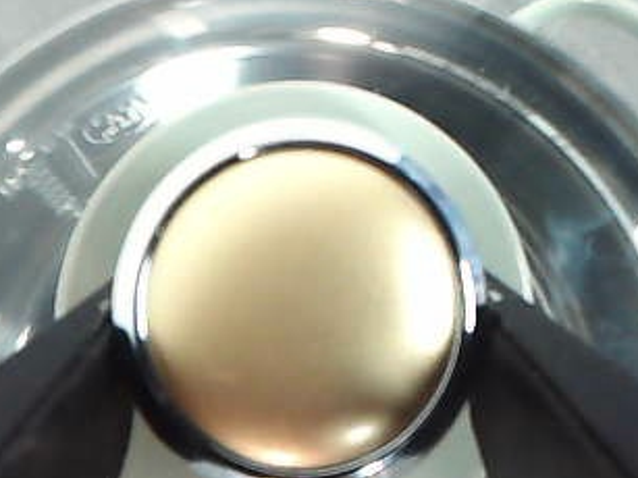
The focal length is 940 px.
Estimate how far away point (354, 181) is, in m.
0.11
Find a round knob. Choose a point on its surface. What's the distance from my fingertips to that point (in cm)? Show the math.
Where the fingertips would meet: pixel (299, 302), depth ≈ 13.3 cm
Round knob: pixel (306, 306), depth ≈ 10.8 cm
Ahead = object depth − fingertip depth = 10.8 − 13.3 = -2.5 cm
Right of the fingertips ≈ 0.1 cm
Down from the fingertips ≈ -0.5 cm
Distance = √(ahead² + right² + down²) = √((-2.5)² + 0.1² + (-0.5)²) = 2.6 cm
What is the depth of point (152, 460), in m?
0.12
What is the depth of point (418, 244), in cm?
11.0
